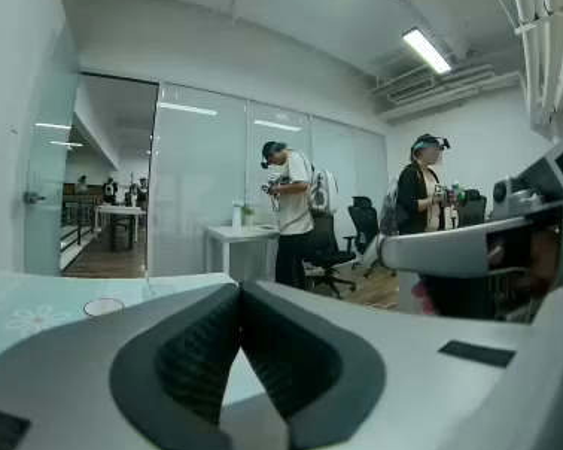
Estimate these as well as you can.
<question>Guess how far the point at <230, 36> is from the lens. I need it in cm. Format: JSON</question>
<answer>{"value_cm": 218.9}</answer>
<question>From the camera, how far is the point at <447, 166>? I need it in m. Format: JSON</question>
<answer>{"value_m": 3.805}</answer>
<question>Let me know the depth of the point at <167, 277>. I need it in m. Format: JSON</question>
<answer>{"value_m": 0.785}</answer>
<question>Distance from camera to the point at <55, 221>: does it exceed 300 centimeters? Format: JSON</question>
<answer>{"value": false}</answer>
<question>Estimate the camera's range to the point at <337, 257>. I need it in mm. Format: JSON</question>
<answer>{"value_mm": 2612}</answer>
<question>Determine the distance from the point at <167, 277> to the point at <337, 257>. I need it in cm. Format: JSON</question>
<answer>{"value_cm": 211.0}</answer>
